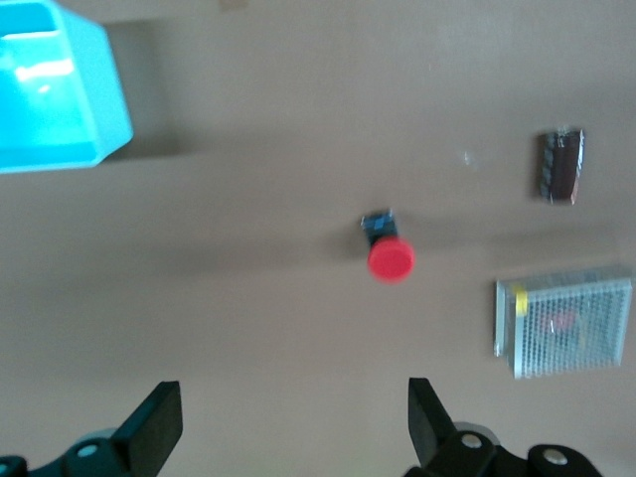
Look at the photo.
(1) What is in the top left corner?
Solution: A plastic bin
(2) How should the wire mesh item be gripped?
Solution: Gently, by its outer sides
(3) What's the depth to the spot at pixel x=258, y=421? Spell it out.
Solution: Forty-eight centimetres.
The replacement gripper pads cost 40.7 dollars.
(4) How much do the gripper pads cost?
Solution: 40.7 dollars
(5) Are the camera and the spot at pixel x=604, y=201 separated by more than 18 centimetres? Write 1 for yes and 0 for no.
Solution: 1
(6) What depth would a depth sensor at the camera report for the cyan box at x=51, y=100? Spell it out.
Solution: Thirty-three centimetres.
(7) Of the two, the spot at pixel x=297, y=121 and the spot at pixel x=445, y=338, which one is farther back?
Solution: The spot at pixel x=445, y=338.
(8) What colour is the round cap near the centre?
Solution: The round cap is red.
